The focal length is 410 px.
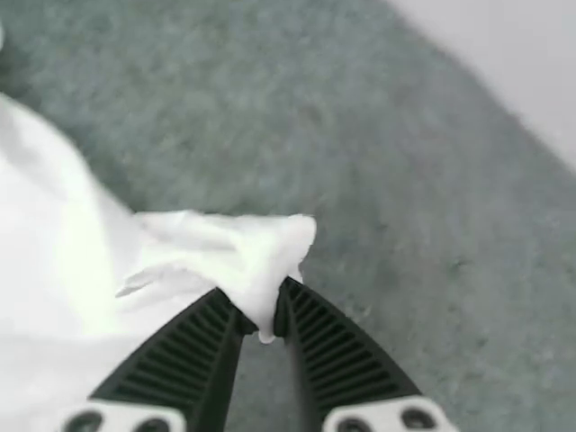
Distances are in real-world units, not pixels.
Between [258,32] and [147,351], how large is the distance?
0.608 ft

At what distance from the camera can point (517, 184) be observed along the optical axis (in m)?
0.284

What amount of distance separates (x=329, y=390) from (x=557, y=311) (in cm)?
27.5

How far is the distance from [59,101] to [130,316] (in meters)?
0.100

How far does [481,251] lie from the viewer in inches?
10.47

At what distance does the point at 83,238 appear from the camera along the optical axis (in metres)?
0.163

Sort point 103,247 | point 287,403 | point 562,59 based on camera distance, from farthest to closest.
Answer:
point 562,59 → point 287,403 → point 103,247

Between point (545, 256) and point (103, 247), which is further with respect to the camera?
point (545, 256)

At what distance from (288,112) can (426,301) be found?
5.38 inches

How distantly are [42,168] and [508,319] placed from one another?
278mm

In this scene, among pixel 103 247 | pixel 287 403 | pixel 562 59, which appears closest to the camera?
pixel 103 247

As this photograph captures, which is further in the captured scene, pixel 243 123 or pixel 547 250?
pixel 547 250

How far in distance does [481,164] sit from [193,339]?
0.790 feet

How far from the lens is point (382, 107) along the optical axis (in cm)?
24.9

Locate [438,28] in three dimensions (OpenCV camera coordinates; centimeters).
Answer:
(10.2, -12.2, 27.2)

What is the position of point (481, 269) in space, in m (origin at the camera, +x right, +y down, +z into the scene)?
(0.127, 0.037, 0.264)

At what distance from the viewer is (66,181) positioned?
0.539 feet

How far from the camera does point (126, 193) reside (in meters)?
0.187

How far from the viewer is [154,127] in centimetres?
19.5

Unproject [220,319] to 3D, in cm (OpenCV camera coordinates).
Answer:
(-1.7, 2.8, 10.7)

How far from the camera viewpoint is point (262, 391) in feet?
0.649

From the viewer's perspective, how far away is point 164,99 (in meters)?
0.199

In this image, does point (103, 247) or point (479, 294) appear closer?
point (103, 247)
